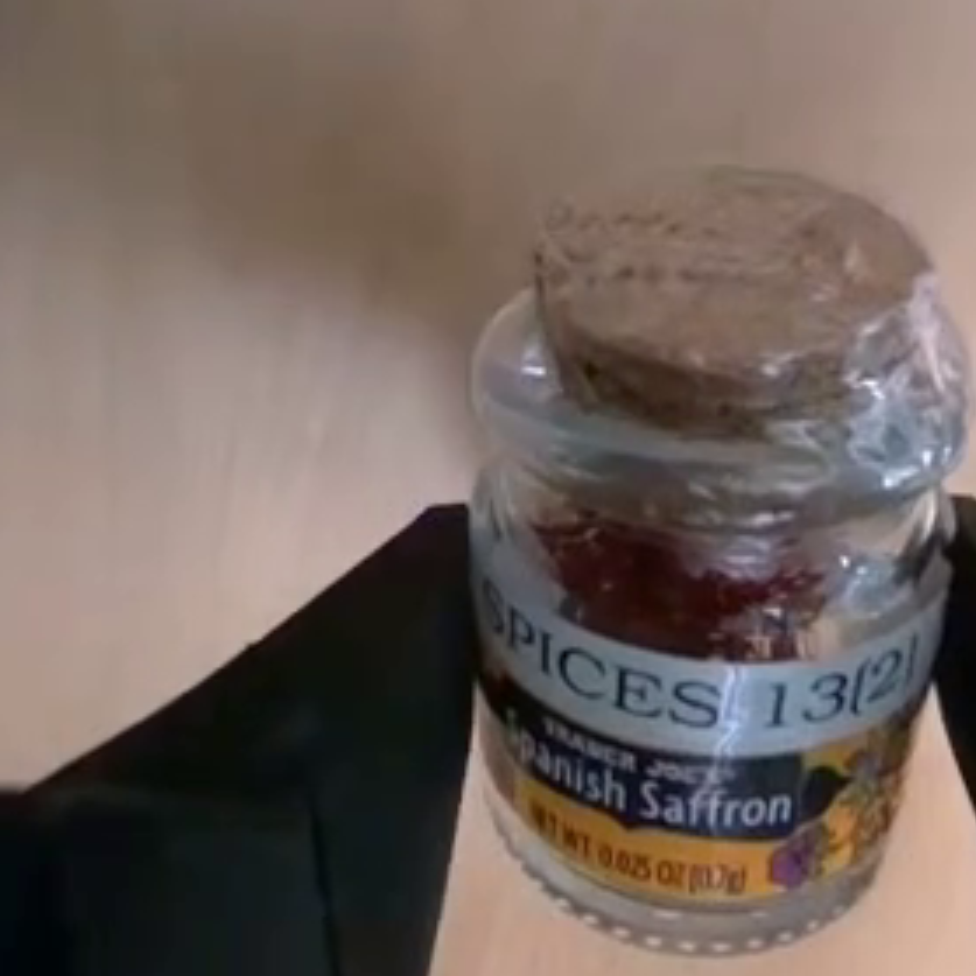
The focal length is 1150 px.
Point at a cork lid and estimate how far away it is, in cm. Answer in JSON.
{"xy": [736, 288], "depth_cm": 8.4}
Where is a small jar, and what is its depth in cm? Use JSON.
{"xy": [722, 362], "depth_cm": 7.9}
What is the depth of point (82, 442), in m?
0.130
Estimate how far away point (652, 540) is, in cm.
8.3
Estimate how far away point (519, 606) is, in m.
0.089
